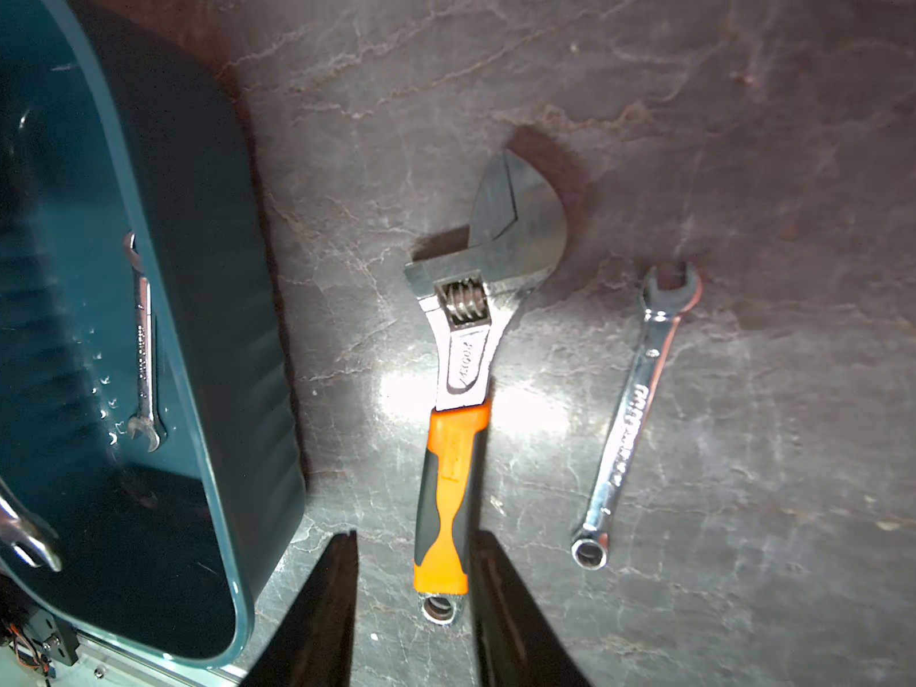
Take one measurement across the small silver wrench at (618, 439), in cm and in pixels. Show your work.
True size ≈ 11.1 cm
Edges: (576, 561), (671, 290)
Size in pixels = √((671 − 576)² + (561 − 290)²) = 287 px
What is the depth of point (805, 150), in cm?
10.7
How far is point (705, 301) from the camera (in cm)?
12.5
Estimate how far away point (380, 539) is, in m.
0.202
